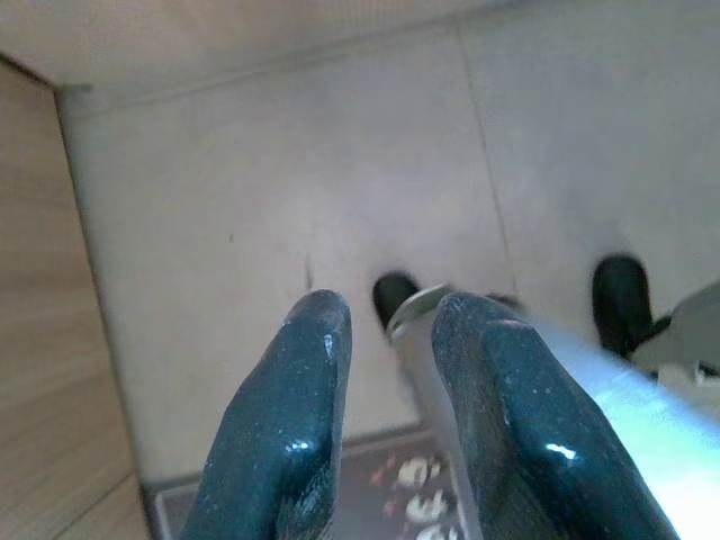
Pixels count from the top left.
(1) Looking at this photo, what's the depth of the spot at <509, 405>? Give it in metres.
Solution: 0.062 metres
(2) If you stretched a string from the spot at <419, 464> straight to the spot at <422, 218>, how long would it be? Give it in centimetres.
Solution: 35.3 centimetres
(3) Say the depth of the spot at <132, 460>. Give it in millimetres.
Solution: 643 millimetres
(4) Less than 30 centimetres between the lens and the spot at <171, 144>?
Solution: no
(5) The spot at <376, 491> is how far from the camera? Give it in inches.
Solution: 25.8 inches
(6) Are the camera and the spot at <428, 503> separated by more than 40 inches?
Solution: no
